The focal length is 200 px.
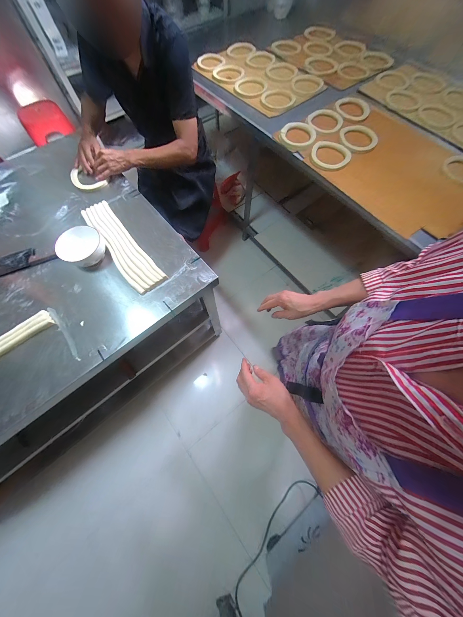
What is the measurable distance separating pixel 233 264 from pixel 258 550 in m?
1.71

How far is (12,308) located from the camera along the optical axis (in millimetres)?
651

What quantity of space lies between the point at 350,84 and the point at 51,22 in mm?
2096

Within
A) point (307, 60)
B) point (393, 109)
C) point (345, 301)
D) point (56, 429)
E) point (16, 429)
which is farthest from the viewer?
point (307, 60)

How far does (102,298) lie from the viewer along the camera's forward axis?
65.6 cm

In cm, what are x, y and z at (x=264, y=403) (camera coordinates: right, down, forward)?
(6.2, 18.0, 37.8)

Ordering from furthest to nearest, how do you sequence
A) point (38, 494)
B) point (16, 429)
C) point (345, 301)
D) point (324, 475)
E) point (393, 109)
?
point (38, 494) → point (393, 109) → point (16, 429) → point (345, 301) → point (324, 475)

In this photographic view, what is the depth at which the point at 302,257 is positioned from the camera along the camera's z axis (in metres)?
1.52

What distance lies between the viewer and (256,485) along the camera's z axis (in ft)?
3.92

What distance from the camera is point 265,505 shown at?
1.14 metres

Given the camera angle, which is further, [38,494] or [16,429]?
[38,494]

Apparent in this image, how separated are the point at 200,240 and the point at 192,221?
1.586 feet

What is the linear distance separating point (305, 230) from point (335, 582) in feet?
6.06

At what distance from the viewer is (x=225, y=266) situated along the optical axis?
1.64 m

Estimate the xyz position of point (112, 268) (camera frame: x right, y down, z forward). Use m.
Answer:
(-0.414, -0.139, 0.697)

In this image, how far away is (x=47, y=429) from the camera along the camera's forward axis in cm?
84.3

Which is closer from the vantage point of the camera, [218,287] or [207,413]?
[207,413]

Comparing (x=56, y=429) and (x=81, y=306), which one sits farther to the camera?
(x=56, y=429)

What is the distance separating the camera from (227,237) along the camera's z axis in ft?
5.43

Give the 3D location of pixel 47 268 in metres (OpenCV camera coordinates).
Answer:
(-0.624, -0.136, 0.680)

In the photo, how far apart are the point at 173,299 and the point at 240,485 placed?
123.5 centimetres

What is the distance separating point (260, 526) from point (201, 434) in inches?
21.57

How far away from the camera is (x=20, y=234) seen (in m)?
0.77
